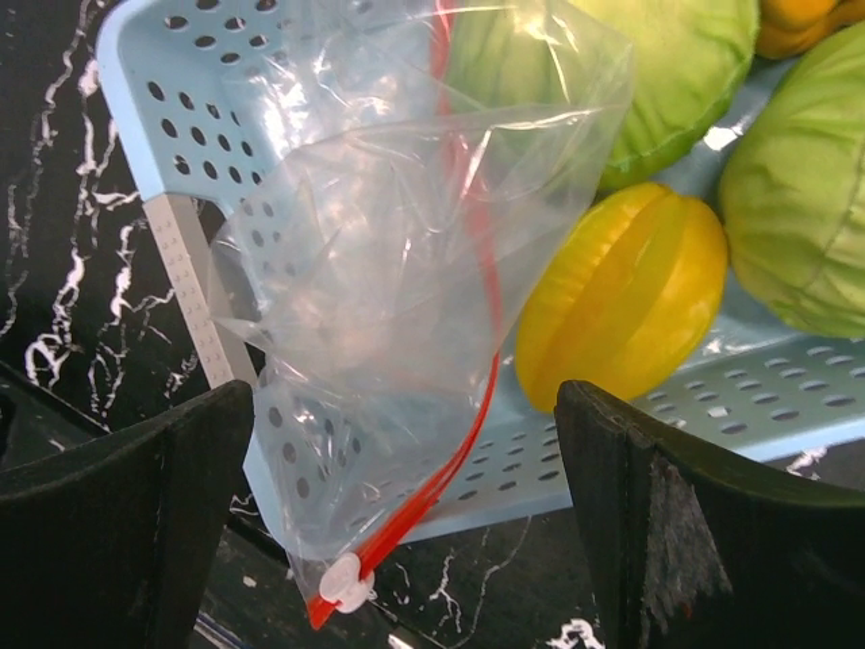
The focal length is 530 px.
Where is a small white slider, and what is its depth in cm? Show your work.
Pixel: (345, 584)
Opposite edges: (330, 568), (364, 602)
Size in the image = sqrt((364 - 330)^2 + (602 - 568)^2) = 48 px
Actual size ≈ 1.5 cm
Depth = focal length * actual size / size in the image = 530 * 1.5 / 48 = 16.6 cm
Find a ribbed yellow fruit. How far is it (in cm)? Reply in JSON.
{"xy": [629, 299], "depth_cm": 18.7}
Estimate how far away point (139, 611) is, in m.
0.089
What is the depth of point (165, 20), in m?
0.190
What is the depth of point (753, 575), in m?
0.065
